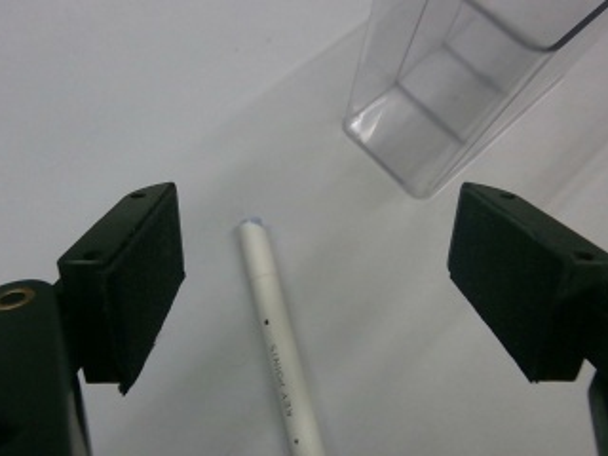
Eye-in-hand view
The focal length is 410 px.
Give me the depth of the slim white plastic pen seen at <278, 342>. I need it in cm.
17.5

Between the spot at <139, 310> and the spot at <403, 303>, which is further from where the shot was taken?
spot at <403, 303>

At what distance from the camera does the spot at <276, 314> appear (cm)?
17.9

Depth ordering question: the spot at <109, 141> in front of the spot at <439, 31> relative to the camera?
No

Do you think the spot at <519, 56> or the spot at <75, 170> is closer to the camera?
spot at <519, 56>

